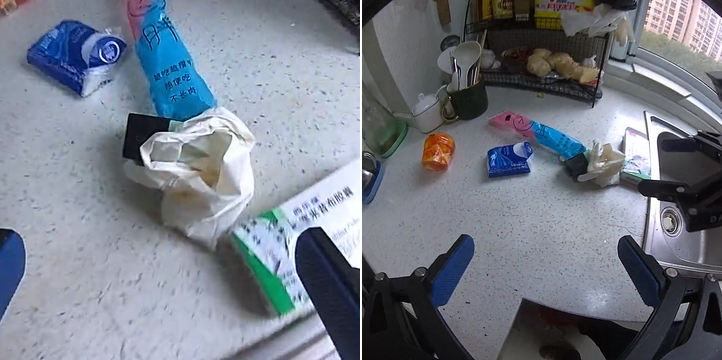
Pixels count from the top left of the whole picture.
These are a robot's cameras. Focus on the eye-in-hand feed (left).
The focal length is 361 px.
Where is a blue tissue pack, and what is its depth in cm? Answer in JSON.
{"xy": [76, 57], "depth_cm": 26.5}
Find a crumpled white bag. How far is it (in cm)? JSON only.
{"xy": [200, 184], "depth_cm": 18.9}
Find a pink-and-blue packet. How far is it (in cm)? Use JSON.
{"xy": [165, 48], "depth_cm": 24.4}
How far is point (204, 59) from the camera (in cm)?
28.9
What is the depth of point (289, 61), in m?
0.281
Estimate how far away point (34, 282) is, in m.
0.212
